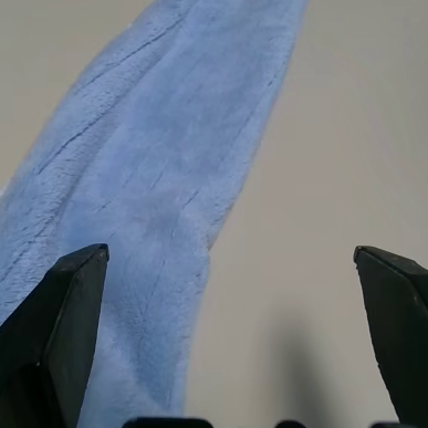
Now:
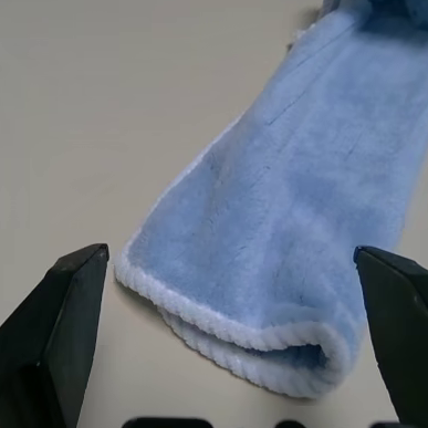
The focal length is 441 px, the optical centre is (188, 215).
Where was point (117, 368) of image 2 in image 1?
hidden
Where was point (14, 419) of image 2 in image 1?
on the gripper
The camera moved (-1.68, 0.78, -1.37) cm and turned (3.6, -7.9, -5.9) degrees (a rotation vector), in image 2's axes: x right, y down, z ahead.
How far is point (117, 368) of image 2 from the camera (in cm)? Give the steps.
In image 1: hidden, so can't triangulate
Estimated depth ≈ 16.3 cm
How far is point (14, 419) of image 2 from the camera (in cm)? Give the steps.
In image 1: it moves with the camera, so can't triangulate
Estimated depth ≈ 7.3 cm
